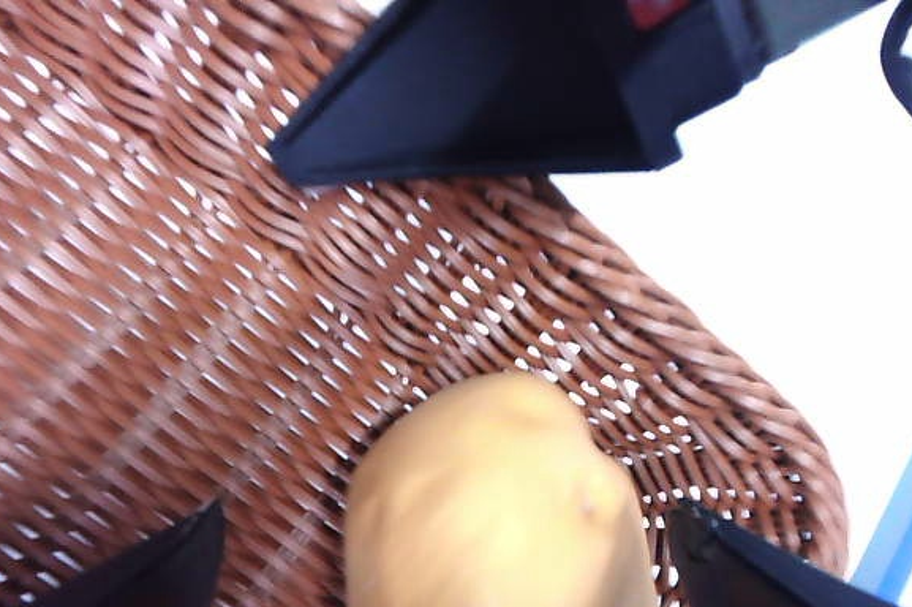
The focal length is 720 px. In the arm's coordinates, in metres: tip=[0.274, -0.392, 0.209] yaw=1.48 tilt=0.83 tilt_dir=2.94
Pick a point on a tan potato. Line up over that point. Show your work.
Tan potato: pixel (501, 571)
Going straight down, the gripper lands at: (440, 545)
Gap right in the image ~ 0.012 m
Gap up in the image ~ -0.006 m
Image right, in the arm's axes = (cos(yaw), sin(yaw)) = (cos(1.48), sin(1.48)) = (0.091, 0.996)
Image up, in the arm's axes = (-sin(yaw), cos(yaw)) = (-0.996, 0.091)
Move = gap right * image right + gap up * image up = 0.012 * (0.091, 0.996) + (-0.006) * (-0.996, 0.091) = (0.007, 0.011) m
Target = tip + move = (0.274, -0.392) + (0.007, 0.011) = (0.281, -0.381) m
Length of the move = sqrt(0.007**2 + 0.011**2) = 0.013 m
Lined up before the move (within 0.02 m)? 0.013 < 0.02, so yes
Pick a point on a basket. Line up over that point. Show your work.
Basket: pixel (139, 316)
Going straight down, the gripper lands at: (440, 545)
Gap right in the image ~ -0.077 m
Gap up in the image ~ 0.064 m
Image right, in the arm's axes = (cos(yaw), sin(yaw)) = (cos(1.48), sin(1.48)) = (0.091, 0.996)
Image up, in the arm's axes = (-sin(yaw), cos(yaw)) = (-0.996, 0.091)
Move = gap right * image right + gap up * image up = -0.077 * (0.091, 0.996) + 0.064 * (-0.996, 0.091) = (-0.071, -0.071) m
Target = tip + move = (0.274, -0.392) + (-0.071, -0.071) = (0.203, -0.463) m
Length of the move = sqrt((-0.071)**2 + (-0.071)**2) = 0.100 m
Lined up before the move (within 0.02 m)? 0.100 >= 0.02, so no
